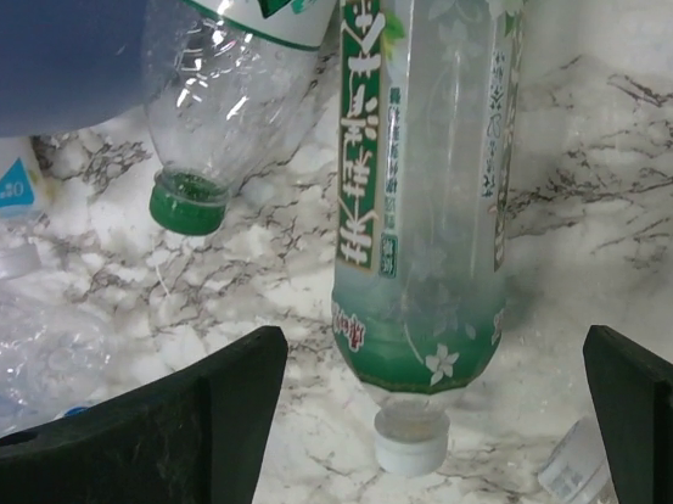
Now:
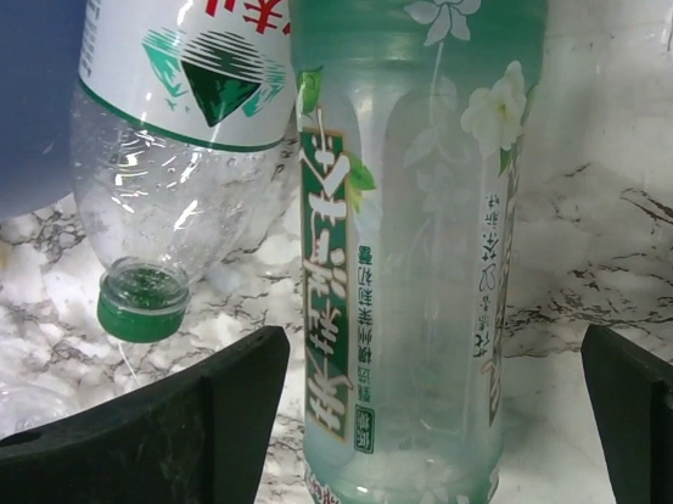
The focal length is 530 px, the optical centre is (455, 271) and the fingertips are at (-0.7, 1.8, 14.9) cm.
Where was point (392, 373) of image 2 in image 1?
[414, 203]
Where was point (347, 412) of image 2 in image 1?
[373, 243]
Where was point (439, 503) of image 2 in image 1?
[450, 329]
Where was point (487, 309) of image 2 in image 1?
[493, 154]
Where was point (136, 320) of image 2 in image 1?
[185, 211]
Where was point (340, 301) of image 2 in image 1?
[371, 143]
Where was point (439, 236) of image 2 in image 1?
[455, 83]
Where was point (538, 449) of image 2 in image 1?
[536, 323]
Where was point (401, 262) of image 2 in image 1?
[424, 103]
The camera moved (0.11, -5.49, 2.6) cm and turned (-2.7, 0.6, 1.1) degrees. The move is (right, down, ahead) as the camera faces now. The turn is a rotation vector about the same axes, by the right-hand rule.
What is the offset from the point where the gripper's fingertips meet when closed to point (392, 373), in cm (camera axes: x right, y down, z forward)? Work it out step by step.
Same point in image 1: (414, 203)
Lens distortion: small
Without the rotation = (414, 203) rotated by (2.7, -0.6, -1.1) degrees = (407, 178)
Disparity in y = 178 - 373 = -195 px
Pixels from centre = 178 - 271 = -93 px
Depth = (focal length · move down - pixels from centre · move ahead) / disparity = (530 · (-5.49) - (-93) · 2.6) / (-195) = (-2909.7 - (-241.8)) / (-195) = -2667.9 / (-195) = 13.7 cm
Right of the camera = (x - centre x) · depth / focal length = (392 - 455) · 13.7 / 530 = -1.6 cm
Down from the camera = (y - centre y) · depth / focal length = (373 - 271) · 13.7 / 530 = 2.6 cm
Offset = (right, down, depth) - fingertips = (-1.6, 2.6, 13.7) - (-0.7, 1.8, 14.9) = (-0.9, 0.8, -1.2) cm
Is that point where the fingertips would close? yes
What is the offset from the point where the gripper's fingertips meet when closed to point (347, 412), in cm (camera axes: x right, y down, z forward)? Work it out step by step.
Same point in image 1: (373, 243)
Lens distortion: small
Without the rotation = (373, 243) rotated by (2.7, -0.6, -1.1) degrees = (366, 219)
Disparity in y = 219 - 412 = -193 px
Pixels from centre = 219 - 271 = -52 px
Depth = (focal length · move down - pixels from centre · move ahead) / disparity = (530 · (-5.49) - (-52) · 2.6) / (-193) = (-2909.7 - (-135.2)) / (-193) = -2774.5 / (-193) = 14.4 cm
Right of the camera = (x - centre x) · depth / focal length = (347 - 455) · 14.4 / 530 = -2.9 cm
Down from the camera = (y - centre y) · depth / focal length = (412 - 271) · 14.4 / 530 = 3.8 cm
Offset = (right, down, depth) - fingertips = (-2.9, 3.8, 14.4) - (-0.7, 1.8, 14.9) = (-2.2, 2.0, -0.5) cm
Is that point where the fingertips would close? maybe
